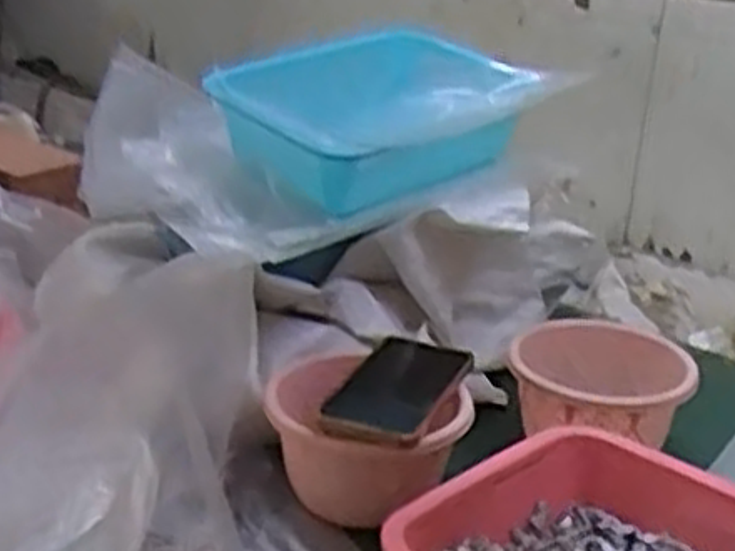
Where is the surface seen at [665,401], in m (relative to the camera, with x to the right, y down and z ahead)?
(0.221, 0.094, 0.806)

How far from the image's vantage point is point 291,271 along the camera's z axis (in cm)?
84.5

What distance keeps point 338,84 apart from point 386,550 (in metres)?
0.494

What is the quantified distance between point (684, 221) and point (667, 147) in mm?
142

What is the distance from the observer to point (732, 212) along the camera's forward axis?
187.3 cm

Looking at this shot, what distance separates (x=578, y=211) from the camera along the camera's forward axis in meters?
1.984

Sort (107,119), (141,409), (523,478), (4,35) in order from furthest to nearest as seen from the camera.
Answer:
1. (4,35)
2. (107,119)
3. (523,478)
4. (141,409)

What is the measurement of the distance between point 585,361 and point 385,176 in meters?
0.234

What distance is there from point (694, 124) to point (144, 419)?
4.597ft

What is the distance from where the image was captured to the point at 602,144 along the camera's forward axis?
194.3cm

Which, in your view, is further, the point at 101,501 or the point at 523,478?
the point at 523,478

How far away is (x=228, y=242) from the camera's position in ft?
2.580

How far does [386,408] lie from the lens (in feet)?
3.044

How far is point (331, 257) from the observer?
0.877 m

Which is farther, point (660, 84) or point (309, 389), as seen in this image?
point (660, 84)

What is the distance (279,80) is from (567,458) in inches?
16.11

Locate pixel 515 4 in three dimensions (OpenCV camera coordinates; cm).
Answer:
(27.3, -50.1, 201.1)

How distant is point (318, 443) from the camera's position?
768 mm

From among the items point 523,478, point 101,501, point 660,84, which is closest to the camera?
point 101,501

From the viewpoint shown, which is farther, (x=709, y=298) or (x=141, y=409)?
(x=709, y=298)

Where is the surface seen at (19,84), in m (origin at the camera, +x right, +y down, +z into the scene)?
(-0.758, -0.417, 2.412)

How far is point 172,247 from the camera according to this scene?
0.828 meters

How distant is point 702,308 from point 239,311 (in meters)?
1.295
